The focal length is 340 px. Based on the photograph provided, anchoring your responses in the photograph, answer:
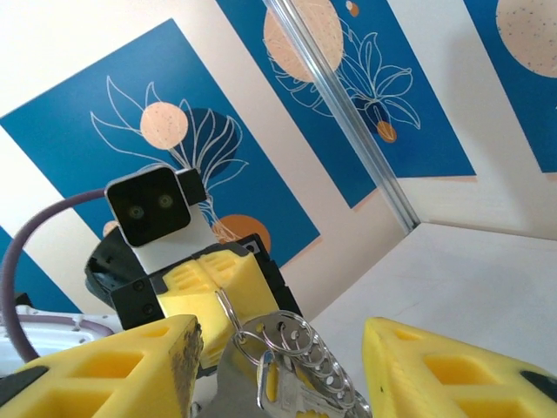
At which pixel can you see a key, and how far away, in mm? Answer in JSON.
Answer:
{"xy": [277, 390], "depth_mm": 127}

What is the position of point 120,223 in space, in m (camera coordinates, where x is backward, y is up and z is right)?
(-0.201, -0.008, -0.092)

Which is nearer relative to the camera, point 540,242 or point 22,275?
point 540,242

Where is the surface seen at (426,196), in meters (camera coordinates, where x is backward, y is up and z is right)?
(-0.843, 0.031, 0.371)

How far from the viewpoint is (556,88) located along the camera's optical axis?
0.456m

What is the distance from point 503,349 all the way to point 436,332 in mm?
107

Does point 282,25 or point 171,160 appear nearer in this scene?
point 171,160

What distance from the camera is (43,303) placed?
70.3 cm

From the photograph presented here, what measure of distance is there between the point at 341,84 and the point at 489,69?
37.6 cm

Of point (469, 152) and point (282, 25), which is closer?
point (469, 152)

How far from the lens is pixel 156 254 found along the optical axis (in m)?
0.216

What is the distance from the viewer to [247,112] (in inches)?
31.87

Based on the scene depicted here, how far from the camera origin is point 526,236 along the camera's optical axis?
657mm

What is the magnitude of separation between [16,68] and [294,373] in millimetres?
813

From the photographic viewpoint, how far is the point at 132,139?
0.735 meters

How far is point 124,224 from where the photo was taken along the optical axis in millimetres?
202

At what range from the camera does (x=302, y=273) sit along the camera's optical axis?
873 mm

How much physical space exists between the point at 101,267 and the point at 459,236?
2.407 feet
